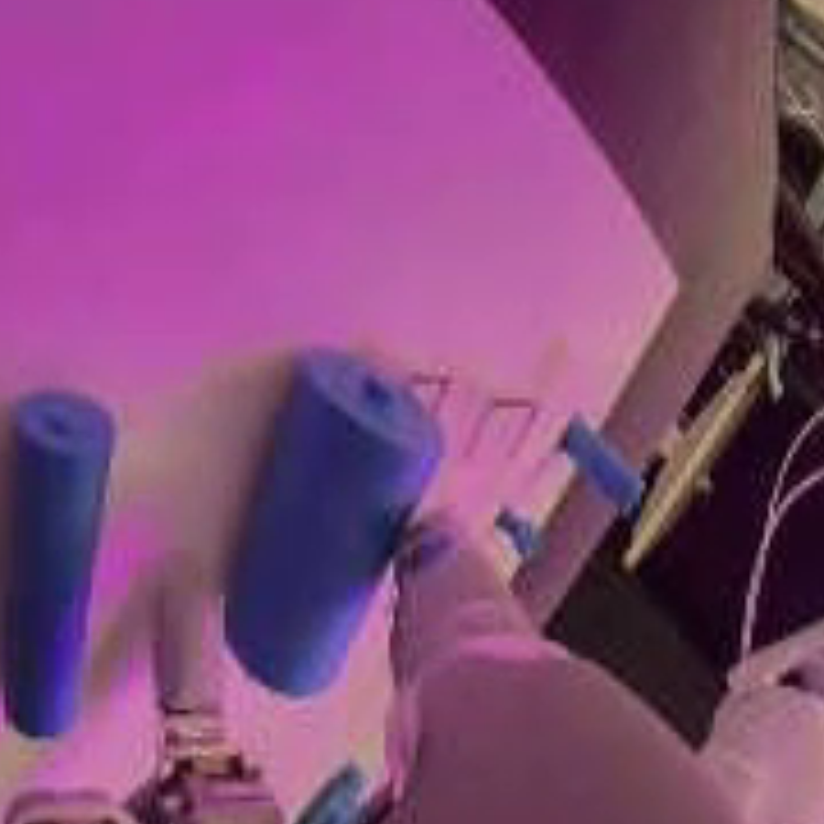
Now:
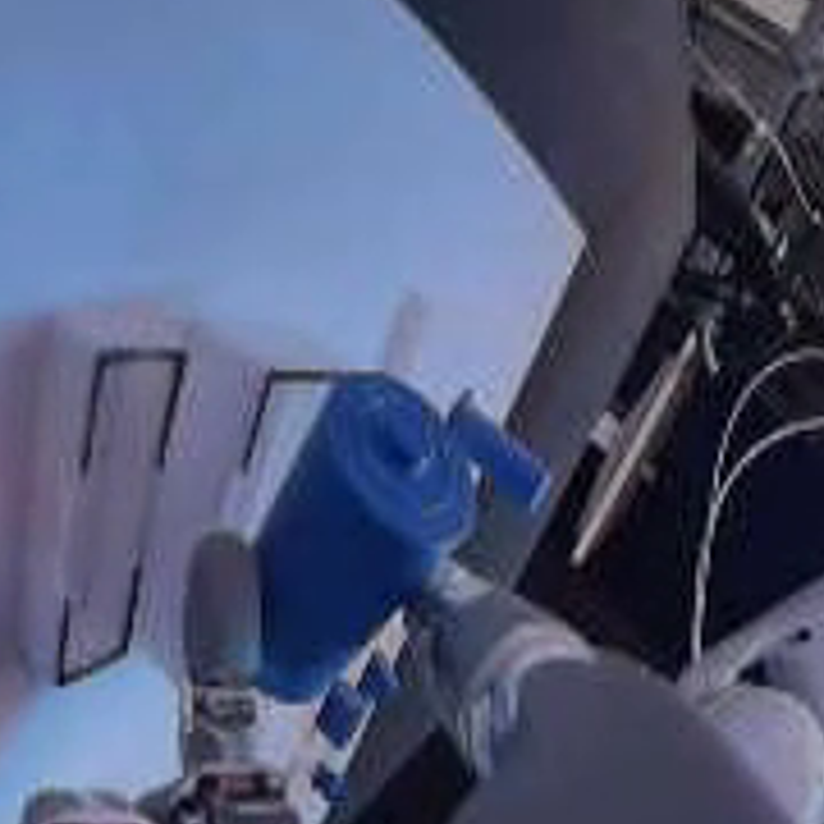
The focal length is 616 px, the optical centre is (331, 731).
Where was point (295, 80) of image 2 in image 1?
[523, 195]
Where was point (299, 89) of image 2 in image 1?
[524, 201]
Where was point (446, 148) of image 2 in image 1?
[597, 233]
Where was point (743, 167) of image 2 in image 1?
[819, 199]
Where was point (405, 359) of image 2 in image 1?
[544, 384]
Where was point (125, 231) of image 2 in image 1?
[419, 290]
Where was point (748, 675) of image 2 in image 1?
[788, 679]
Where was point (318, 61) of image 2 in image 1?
[537, 182]
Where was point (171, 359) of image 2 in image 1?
[440, 384]
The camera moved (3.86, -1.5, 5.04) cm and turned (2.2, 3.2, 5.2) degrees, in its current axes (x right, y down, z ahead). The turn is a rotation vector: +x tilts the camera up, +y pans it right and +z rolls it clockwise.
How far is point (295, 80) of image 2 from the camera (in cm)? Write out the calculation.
Match in image 1: (523, 195)
Lens distortion: too large to triangulate
Depth ≈ 8.7 cm
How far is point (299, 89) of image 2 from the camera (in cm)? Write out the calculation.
Match in image 1: (524, 201)
Lens distortion: too large to triangulate
Depth ≈ 8.9 cm
